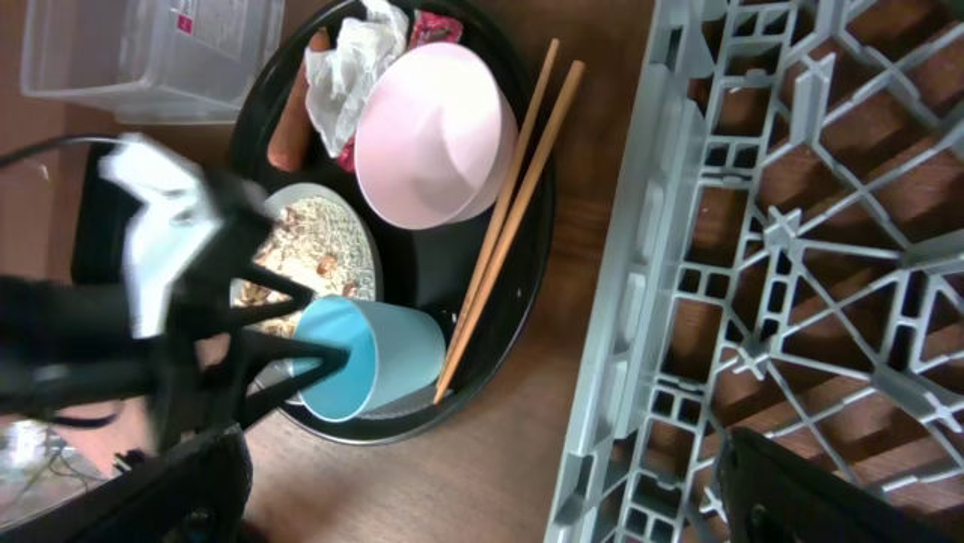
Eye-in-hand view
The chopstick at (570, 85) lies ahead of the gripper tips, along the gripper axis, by 236 mm.
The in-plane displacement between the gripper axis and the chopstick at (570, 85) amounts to 53 mm right and 51 mm up.
